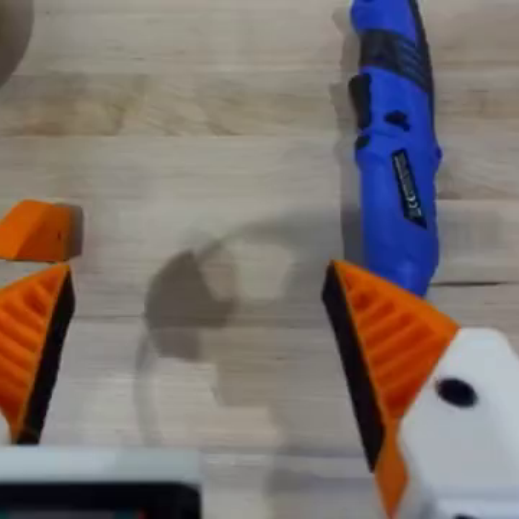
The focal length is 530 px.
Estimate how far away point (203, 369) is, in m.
0.377
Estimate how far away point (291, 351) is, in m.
0.372
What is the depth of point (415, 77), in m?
0.337
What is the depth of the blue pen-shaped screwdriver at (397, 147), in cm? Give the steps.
Actual size: about 5.1 cm
Endpoints: (355, 151), (437, 144)
Size in pixels = sqrt((437 - 355)^2 + (151 - 144)^2) = 82 px
Depth = focal length * actual size / size in pixels = 530 * 5.1 / 82 = 33.0 cm
